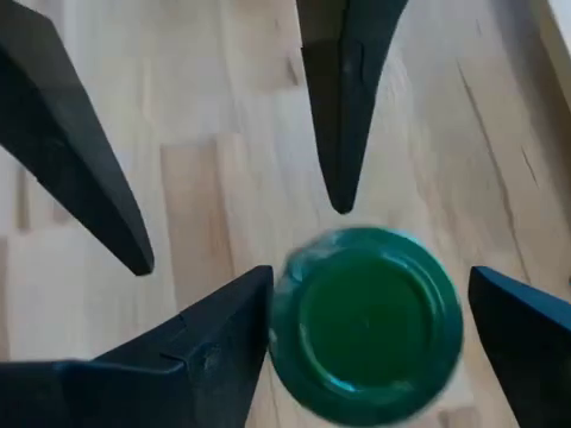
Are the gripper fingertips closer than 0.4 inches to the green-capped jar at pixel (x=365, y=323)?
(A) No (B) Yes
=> A
